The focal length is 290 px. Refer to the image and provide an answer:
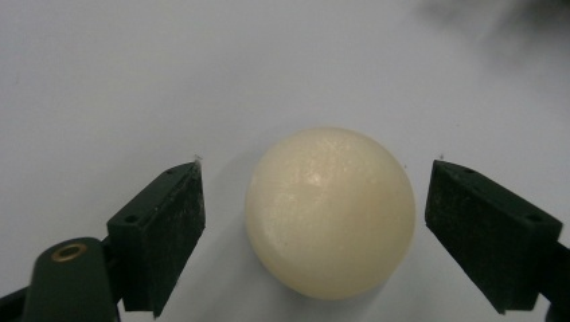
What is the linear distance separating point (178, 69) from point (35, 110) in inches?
3.14

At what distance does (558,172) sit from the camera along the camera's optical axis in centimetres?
15.4

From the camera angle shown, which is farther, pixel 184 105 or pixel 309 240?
pixel 184 105

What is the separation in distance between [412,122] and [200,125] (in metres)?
0.117

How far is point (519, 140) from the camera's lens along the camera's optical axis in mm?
161

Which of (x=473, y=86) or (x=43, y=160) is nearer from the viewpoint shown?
(x=43, y=160)

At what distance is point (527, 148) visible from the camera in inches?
6.26

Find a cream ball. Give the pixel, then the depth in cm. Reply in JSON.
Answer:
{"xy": [330, 212], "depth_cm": 10.5}

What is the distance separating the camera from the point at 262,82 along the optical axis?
0.566ft

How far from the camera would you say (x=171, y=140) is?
15.4 centimetres

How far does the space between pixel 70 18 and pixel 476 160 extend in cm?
26.4

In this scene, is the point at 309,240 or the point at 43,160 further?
the point at 43,160

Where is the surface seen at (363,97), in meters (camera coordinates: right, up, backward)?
(0.046, 0.037, -0.170)

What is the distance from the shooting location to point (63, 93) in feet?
0.541

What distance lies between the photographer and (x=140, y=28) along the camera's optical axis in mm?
188

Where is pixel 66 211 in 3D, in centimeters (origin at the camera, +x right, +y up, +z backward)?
(-10.3, -2.4, -13.6)

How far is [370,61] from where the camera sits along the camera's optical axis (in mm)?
183

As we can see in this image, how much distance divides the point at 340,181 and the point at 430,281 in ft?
0.215
